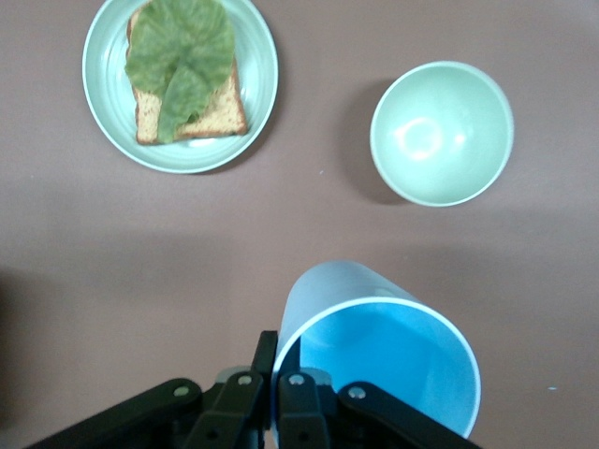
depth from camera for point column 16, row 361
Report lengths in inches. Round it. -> 17 inches
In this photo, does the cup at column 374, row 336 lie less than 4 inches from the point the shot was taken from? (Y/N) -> N
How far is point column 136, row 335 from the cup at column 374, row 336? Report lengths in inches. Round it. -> 13 inches
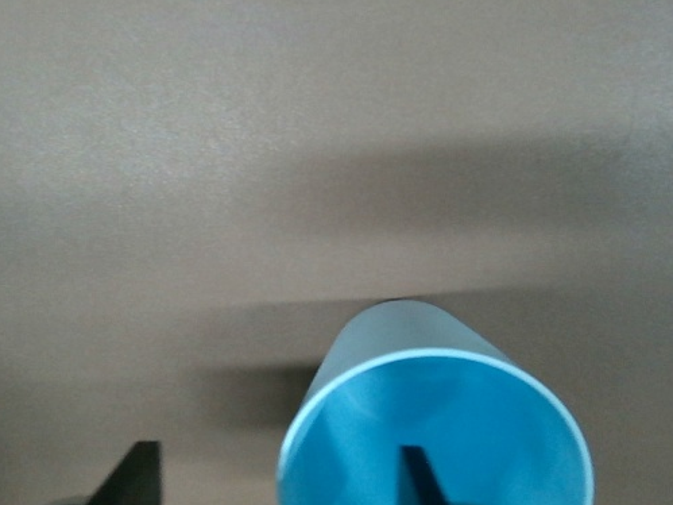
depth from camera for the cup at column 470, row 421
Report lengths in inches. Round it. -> 8 inches
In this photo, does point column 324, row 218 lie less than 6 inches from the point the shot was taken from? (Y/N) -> N
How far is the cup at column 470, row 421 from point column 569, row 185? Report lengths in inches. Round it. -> 4 inches
